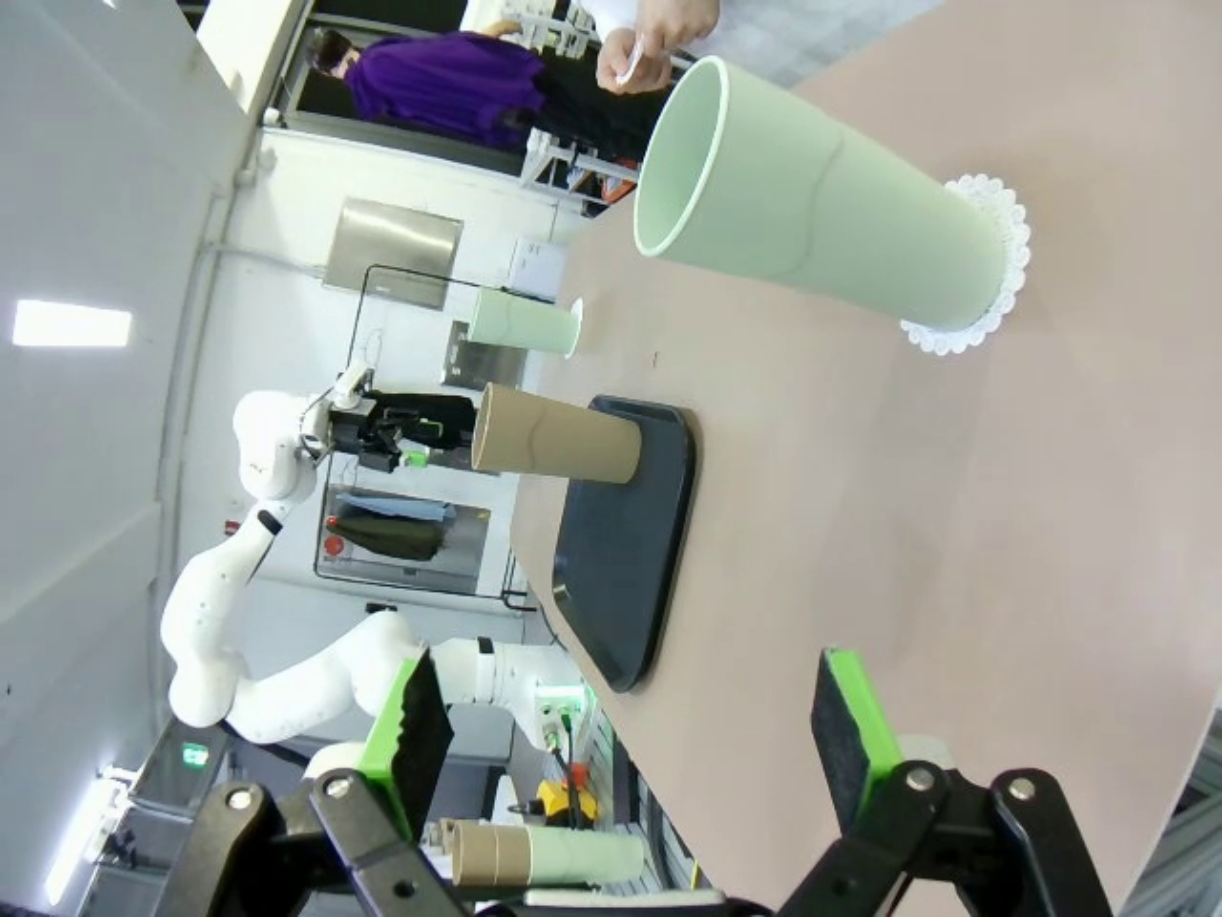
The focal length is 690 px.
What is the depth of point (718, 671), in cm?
47.6
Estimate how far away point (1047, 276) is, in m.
0.255
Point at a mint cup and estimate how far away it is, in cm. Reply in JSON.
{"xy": [760, 190], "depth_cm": 22.9}
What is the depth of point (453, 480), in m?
4.480
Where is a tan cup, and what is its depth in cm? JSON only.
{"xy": [527, 434], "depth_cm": 64.0}
